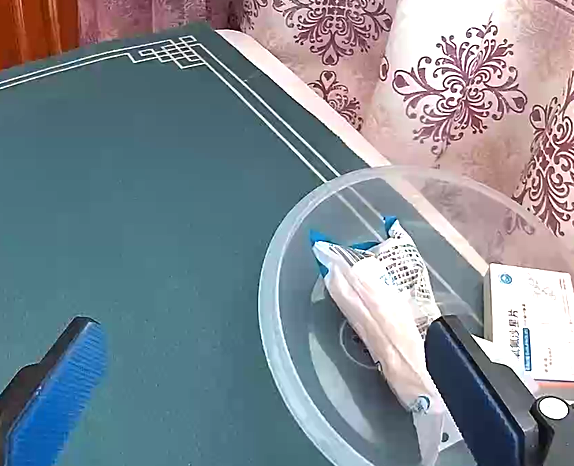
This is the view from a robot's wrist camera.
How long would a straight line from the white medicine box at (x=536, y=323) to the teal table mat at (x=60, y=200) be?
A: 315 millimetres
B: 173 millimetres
A
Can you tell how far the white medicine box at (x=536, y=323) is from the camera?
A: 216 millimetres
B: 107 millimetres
A
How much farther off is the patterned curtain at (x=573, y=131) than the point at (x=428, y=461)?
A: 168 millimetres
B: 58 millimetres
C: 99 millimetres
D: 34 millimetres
B
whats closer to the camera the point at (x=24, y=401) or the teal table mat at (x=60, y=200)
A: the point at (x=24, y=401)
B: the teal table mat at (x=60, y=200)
A
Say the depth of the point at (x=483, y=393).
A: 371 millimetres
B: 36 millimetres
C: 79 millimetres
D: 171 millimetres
C
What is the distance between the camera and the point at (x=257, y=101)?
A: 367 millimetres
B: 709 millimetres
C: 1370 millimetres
A
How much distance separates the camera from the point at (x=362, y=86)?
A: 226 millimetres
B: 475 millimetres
B
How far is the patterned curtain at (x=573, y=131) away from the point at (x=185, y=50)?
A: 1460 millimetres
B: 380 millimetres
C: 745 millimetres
B
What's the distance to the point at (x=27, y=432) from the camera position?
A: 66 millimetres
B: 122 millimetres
A
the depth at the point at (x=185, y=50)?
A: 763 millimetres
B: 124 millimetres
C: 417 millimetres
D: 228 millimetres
C
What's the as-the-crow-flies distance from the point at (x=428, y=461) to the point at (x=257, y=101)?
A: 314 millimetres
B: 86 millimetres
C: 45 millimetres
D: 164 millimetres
A
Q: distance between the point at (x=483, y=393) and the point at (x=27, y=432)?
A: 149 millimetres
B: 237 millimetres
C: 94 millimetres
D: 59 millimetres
C
